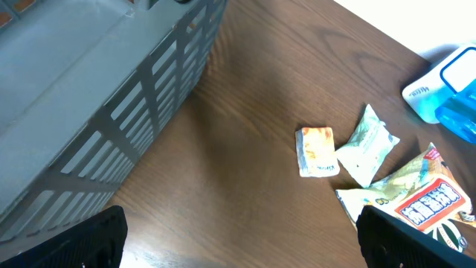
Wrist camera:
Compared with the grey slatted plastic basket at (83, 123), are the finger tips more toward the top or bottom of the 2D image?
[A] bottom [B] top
[A] bottom
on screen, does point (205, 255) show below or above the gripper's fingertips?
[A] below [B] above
[A] below
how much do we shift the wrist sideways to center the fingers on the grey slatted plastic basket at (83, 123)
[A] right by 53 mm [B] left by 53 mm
[B] left by 53 mm
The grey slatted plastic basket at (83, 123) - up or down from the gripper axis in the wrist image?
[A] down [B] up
[B] up
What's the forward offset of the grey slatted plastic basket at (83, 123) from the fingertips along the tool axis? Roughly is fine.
5 mm.
